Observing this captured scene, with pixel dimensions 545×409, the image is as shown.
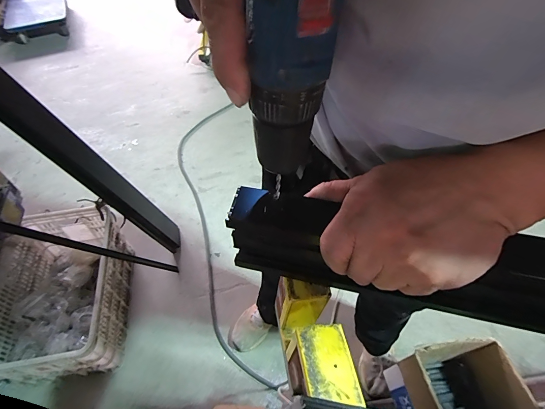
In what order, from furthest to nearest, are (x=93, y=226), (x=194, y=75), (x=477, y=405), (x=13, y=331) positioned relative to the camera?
(x=194, y=75), (x=93, y=226), (x=13, y=331), (x=477, y=405)

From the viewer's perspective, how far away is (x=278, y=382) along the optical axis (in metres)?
1.06

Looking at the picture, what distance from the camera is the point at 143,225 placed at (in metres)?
1.33

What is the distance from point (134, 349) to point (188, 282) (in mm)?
306

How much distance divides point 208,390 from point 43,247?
884 millimetres

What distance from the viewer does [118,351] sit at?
1048 mm

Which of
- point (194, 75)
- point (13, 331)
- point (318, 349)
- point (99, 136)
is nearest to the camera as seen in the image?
point (318, 349)

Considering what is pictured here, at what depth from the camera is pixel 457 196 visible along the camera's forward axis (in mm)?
217

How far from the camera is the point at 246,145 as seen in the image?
1702mm

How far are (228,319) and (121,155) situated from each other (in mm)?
1103

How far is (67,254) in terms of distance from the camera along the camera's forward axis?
1297 mm

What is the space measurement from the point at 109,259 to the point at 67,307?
262 mm

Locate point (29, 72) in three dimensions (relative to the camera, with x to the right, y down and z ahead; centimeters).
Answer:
(-173.8, -94.2, 210.7)

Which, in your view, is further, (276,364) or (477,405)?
(276,364)

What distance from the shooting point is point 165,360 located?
1093 mm

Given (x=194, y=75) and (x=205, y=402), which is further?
(x=194, y=75)

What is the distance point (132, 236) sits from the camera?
129.4 centimetres

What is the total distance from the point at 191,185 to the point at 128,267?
1.656 ft

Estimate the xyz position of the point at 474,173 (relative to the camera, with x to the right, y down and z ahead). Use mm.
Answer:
(131, -21, 218)

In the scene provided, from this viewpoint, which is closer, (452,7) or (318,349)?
(452,7)

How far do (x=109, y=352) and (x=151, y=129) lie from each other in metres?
1.27

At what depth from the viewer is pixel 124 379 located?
41.08 inches

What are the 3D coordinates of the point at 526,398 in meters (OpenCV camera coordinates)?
(0.548, 0.421, 0.733)
